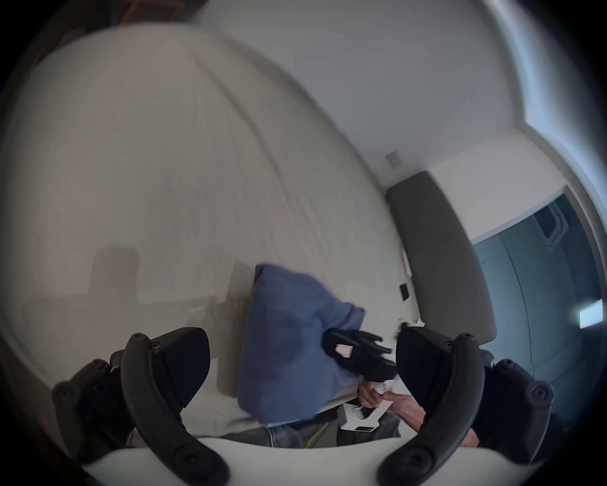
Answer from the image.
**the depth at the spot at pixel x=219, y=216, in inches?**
7.3 inches.

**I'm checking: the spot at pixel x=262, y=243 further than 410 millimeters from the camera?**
No.

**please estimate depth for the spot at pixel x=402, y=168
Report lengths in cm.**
141.5 centimeters.

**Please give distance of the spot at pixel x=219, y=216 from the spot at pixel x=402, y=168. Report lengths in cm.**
172.4 centimeters.

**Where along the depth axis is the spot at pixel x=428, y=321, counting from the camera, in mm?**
880 millimeters.

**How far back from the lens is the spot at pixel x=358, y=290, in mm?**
403 millimeters.

